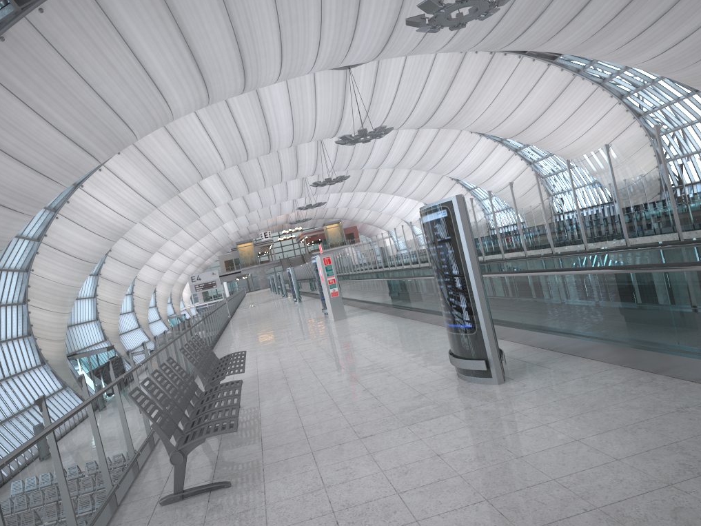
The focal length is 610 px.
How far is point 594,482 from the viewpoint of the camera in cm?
336

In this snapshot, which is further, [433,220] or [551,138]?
[551,138]

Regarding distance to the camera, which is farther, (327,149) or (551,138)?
(327,149)

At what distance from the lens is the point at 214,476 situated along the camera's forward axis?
5.06m

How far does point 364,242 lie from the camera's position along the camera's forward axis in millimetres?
24448

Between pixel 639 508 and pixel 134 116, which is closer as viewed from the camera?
pixel 639 508

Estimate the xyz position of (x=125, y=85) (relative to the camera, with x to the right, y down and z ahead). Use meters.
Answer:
(-9.36, -7.41, 25.45)

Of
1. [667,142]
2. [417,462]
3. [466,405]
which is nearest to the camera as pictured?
[417,462]

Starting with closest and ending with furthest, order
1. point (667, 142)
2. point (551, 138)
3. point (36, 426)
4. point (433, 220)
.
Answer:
point (36, 426) < point (433, 220) < point (667, 142) < point (551, 138)

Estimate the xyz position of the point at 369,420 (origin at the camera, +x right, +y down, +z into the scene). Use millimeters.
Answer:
(179, 1467, 5678)

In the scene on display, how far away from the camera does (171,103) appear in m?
28.6

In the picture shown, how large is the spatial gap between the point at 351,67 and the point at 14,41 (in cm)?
2361

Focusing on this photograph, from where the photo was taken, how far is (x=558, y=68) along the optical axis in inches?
1752

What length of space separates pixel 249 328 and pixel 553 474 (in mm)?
18263

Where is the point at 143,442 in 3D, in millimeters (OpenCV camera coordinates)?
(-2130, 1853, 6291)

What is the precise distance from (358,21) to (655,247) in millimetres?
24171

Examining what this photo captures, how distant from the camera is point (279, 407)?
719 centimetres

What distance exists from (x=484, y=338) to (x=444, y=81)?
4154 cm

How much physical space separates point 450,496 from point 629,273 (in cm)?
283

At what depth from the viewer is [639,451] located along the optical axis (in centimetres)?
363

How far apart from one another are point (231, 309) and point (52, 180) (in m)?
12.7

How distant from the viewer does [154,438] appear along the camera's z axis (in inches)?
273

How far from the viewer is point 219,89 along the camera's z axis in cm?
2992
